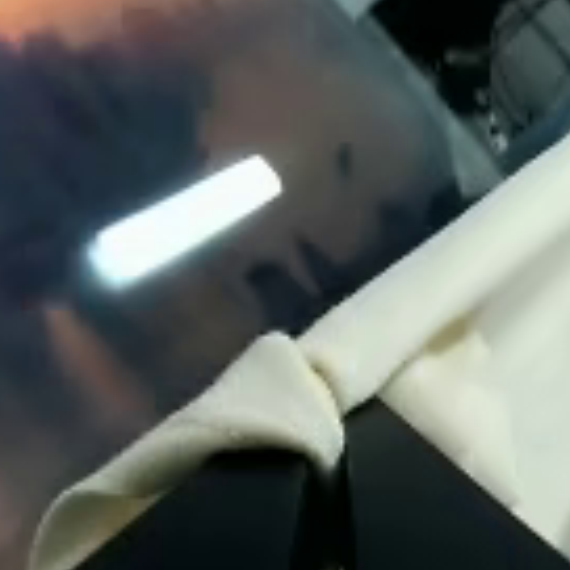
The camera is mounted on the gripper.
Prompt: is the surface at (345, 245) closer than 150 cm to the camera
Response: Yep.

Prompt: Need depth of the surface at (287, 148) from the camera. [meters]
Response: It's roughly 1.029 m from the lens.

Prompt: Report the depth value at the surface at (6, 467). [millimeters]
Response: Its depth is about 631 mm.

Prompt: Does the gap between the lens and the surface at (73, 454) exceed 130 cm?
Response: Nope.

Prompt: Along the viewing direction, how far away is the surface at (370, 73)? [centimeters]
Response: Somewhere near 123.6 cm.

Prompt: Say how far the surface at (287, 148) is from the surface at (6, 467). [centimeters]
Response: ~50.2 cm

